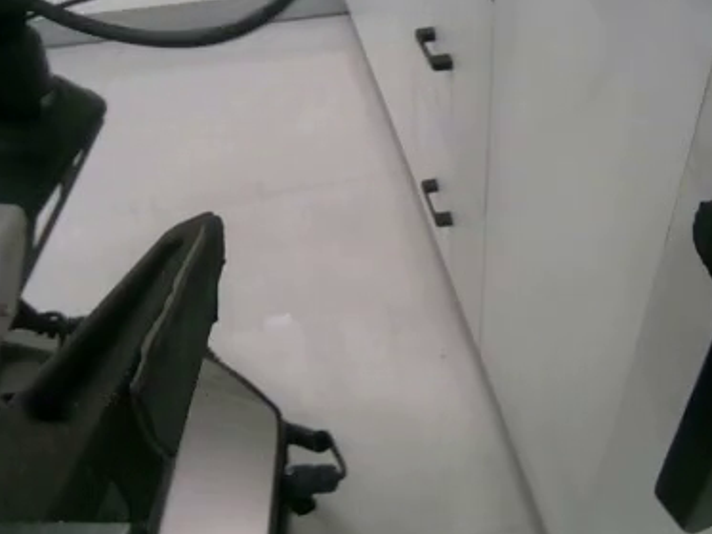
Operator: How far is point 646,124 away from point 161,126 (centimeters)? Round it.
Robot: 145 cm
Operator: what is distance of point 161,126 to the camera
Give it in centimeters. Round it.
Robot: 160 cm
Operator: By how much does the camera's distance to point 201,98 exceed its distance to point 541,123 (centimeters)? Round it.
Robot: 122 cm
